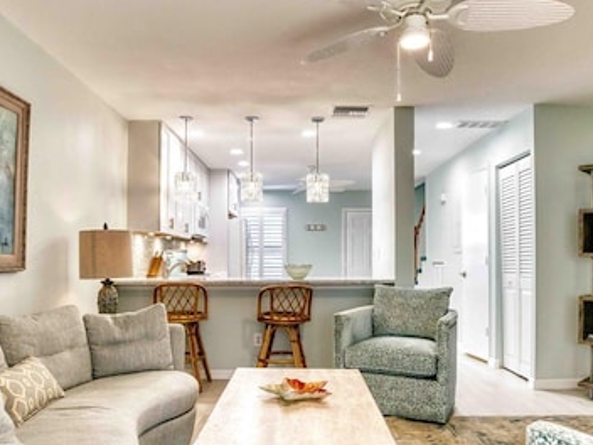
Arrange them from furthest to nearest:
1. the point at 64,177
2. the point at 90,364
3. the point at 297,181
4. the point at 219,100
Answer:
1. the point at 297,181
2. the point at 219,100
3. the point at 64,177
4. the point at 90,364

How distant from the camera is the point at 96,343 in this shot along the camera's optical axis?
9.92 ft

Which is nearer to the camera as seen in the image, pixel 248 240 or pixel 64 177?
pixel 64 177

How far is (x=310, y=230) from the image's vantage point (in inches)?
400

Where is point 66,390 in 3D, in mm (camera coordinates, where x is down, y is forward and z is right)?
(912, 2704, -1246)

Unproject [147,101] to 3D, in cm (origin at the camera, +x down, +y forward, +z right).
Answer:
(-107, 452, -133)

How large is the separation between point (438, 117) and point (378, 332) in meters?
2.30

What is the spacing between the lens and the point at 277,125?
5.36 meters

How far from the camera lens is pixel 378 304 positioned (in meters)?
4.17

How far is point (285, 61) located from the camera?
3.53 meters

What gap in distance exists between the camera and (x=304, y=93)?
425 centimetres

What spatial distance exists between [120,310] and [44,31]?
245cm

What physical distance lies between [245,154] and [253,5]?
166 inches

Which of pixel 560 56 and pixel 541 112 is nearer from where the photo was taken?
pixel 560 56

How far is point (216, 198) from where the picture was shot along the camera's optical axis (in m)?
8.13

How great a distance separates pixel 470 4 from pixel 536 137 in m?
2.93

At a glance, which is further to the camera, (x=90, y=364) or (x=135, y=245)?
(x=135, y=245)

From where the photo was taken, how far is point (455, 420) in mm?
3515

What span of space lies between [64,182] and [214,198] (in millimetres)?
4378

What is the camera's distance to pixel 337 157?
7148mm

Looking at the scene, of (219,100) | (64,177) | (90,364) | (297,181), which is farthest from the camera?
(297,181)

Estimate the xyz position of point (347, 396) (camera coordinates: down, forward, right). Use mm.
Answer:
(833, 2347, 247)

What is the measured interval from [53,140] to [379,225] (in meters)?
3.38
